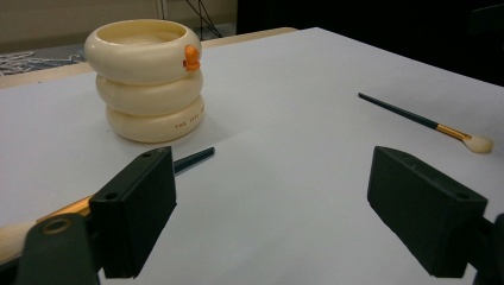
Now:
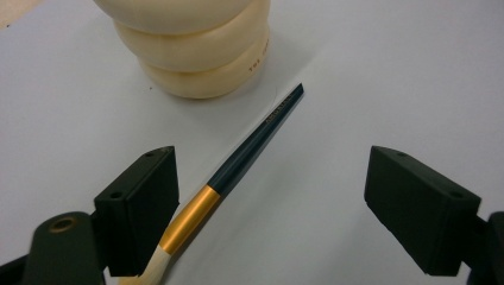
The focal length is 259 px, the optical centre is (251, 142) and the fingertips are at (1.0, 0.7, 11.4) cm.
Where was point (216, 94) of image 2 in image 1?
[149, 140]
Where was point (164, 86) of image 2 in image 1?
[114, 126]
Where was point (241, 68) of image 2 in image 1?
[169, 124]
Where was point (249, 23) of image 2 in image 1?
[181, 91]
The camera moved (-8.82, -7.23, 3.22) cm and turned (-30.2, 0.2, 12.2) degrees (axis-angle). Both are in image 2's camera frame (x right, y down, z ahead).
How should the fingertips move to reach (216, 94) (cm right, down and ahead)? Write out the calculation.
Match in image 1: (149, 140)
Lens distortion: small
Without the rotation = (149, 140) rotated by (30.2, -0.2, -12.2) degrees = (120, 17)
Parallax in x = 120 - 216 = -96 px
Pixels from centre = 120 - 251 = -131 px
Depth = (focal length * move right - pixels from centre * move ahead) / parallax = (259 * (-8.82) - (-131) * 3.22) / (-96) = (-2284.38 - (-421.82)) / (-96) = -1862.56 / (-96) = 19.4 cm
Right of the camera = (x - centre x) * depth / focal length = (216 - 251) * 19.4 / 259 = -2.6 cm
Down from the camera = (y - centre y) * depth / focal length = (94 - 142) * 19.4 / 259 = -3.6 cm
Offset = (right, down, depth) - fingertips = (-2.6, -3.6, 19.4) - (1.0, 0.7, 11.4) = (-3.6, -4.3, 8.0) cm
Between the fingers? no
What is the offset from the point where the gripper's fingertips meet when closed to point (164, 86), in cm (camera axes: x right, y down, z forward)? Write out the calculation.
Match in image 1: (114, 126)
Lens distortion: small
Without the rotation = (114, 126) rotated by (30.2, -0.2, -12.2) degrees = (74, 9)
Parallax in x = 74 - 164 = -90 px
Pixels from centre = 74 - 251 = -177 px
Depth = (focal length * move right - pixels from centre * move ahead) / parallax = (259 * (-8.82) - (-177) * 3.22) / (-90) = (-2284.38 - (-569.94)) / (-90) = -1714.44 / (-90) = 19.0 cm
Right of the camera = (x - centre x) * depth / focal length = (164 - 251) * 19.0 / 259 = -6.4 cm
Down from the camera = (y - centre y) * depth / focal length = (86 - 142) * 19.0 / 259 = -4.1 cm
Offset = (right, down, depth) - fingertips = (-6.4, -4.1, 19.0) - (1.0, 0.7, 11.4) = (-7.4, -4.8, 7.6) cm
Between the fingers? no
